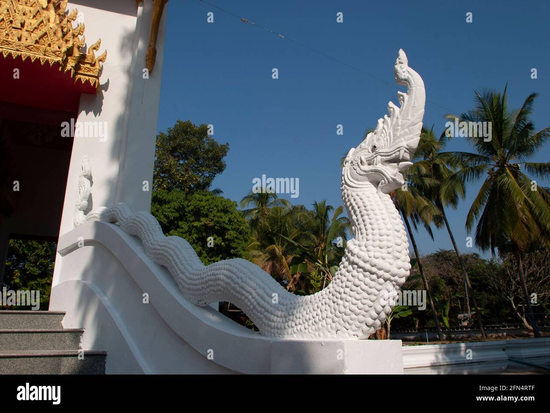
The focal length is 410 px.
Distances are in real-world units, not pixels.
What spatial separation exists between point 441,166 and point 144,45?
15767mm

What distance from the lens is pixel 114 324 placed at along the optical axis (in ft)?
10.8

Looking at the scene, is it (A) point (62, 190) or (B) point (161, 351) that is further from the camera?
(A) point (62, 190)

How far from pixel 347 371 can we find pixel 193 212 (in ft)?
50.1

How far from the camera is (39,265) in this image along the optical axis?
17234 mm

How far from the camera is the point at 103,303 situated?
362cm

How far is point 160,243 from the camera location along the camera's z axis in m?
3.07

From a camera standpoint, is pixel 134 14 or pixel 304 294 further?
pixel 304 294

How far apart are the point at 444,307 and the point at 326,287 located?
20962mm

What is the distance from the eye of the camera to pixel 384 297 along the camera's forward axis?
1848mm

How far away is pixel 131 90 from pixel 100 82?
444 mm

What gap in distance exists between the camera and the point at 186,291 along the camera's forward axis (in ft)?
8.56

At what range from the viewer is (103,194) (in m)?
5.66

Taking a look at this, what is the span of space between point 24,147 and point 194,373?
9580 mm

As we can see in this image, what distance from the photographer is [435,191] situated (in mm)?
18317

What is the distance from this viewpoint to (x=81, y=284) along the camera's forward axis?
4.25 meters

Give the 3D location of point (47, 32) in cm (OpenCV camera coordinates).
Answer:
(-293, -224, 530)

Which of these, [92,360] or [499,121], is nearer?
[92,360]

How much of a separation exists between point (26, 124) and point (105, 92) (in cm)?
441

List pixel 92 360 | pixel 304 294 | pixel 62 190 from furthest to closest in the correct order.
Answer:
pixel 304 294 > pixel 62 190 > pixel 92 360

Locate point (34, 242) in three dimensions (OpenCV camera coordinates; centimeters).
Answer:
(-1031, 153, 1764)

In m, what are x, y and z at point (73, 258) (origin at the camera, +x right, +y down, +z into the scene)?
(-2.37, 0.61, 4.85)

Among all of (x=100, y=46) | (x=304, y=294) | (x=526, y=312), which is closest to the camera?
(x=100, y=46)
